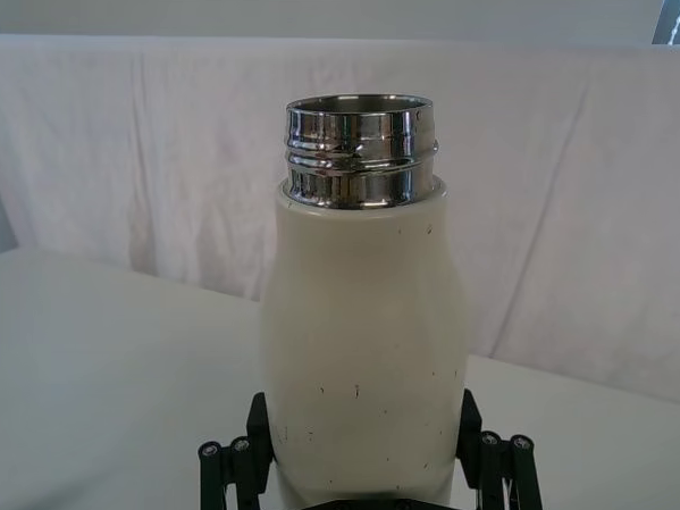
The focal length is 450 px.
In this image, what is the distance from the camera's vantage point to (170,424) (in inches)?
14.67

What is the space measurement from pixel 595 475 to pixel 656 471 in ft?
0.17

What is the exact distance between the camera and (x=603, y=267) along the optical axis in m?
0.45

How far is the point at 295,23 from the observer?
2.058ft

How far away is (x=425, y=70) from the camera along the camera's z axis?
46.2cm

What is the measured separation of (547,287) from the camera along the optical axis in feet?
1.57

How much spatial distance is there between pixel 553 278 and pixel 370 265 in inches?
16.53

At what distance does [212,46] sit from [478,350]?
49.4cm

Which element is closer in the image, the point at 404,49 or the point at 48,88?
the point at 404,49

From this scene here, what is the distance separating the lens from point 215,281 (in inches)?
26.50

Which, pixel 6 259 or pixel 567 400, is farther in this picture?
pixel 6 259

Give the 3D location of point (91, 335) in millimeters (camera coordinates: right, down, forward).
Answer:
(-273, 89, 491)

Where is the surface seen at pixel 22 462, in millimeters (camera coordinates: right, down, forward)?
(-237, 155, 332)

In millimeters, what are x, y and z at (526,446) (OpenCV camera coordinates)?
(62, 64, 146)

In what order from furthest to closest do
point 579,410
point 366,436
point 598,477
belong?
1. point 579,410
2. point 598,477
3. point 366,436

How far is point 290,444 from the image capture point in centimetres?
14.4

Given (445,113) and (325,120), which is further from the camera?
(445,113)

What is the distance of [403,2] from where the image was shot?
1.868 feet

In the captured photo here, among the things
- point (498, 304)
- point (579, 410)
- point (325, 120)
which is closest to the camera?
point (325, 120)

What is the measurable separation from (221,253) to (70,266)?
8.82 inches

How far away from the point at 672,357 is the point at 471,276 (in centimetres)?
22.0

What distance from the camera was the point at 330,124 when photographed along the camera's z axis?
11.1cm

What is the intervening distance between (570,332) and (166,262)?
1.876ft
